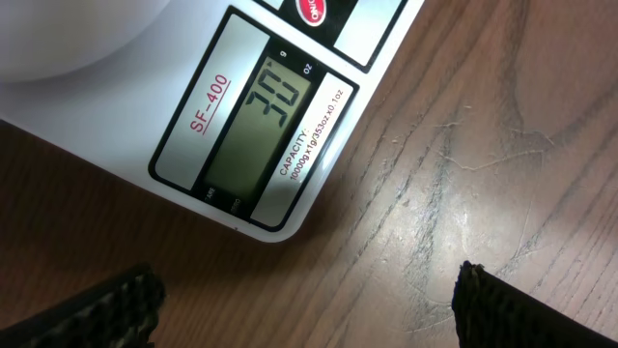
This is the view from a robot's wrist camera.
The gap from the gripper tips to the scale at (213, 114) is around 6.9 centimetres.
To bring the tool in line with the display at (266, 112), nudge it left.
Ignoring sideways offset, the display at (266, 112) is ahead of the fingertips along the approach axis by 4.7 centimetres.
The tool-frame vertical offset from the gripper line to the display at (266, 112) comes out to 4.1 centimetres up.
